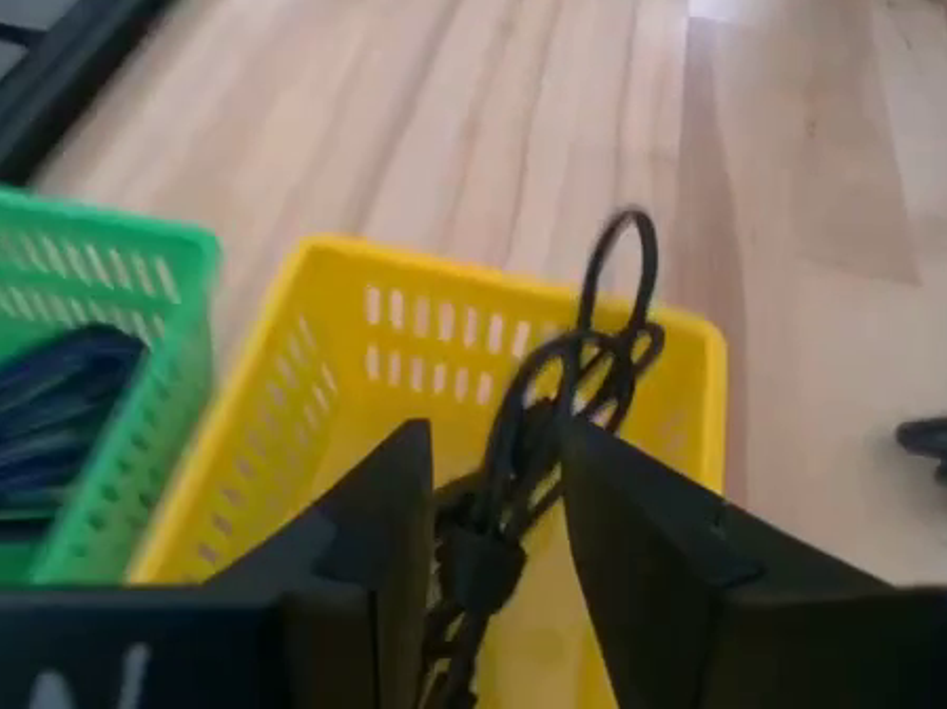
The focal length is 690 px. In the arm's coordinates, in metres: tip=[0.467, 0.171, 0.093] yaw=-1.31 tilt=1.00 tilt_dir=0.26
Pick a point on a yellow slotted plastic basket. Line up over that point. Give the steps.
Yellow slotted plastic basket: pixel (391, 351)
Going straight down, the gripper lands at: (486, 555)
Gap right in the picture ≈ -0.024 m
Gap up in the picture ≈ 0.068 m
Picture right, in the arm's axes = (cos(yaw), sin(yaw)) = (cos(-1.31), sin(-1.31)) = (0.258, -0.966)
Picture up, in the arm's axes = (-sin(yaw), cos(yaw)) = (0.966, 0.258)
Move = gap right × picture right + gap up × picture up = -0.024 × (0.258, -0.966) + 0.068 × (0.966, 0.258) = (0.059, 0.041) m
Target = tip + move = (0.467, 0.171) + (0.059, 0.041) = (0.526, 0.212) m
Distance to move = √(0.059² + 0.041²) = 0.072 m
Lined up before the move (within 0.02 m)? 0.072 ≥ 0.02, so no
